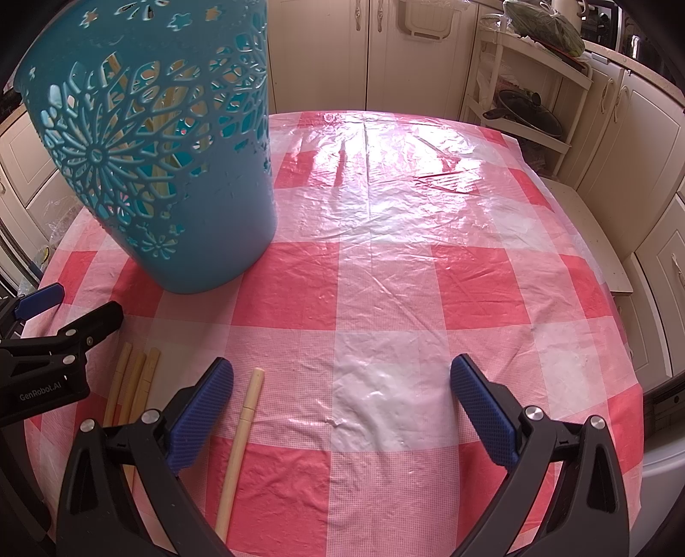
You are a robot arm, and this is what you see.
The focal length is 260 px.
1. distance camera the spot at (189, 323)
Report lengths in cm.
about 12.5 cm
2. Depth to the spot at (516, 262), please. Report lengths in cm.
about 14.5 cm
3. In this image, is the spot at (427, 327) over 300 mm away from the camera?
no
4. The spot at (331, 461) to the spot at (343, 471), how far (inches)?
about 0.3 in
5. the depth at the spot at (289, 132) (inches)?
about 9.6 in
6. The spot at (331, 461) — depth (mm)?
about 91 mm
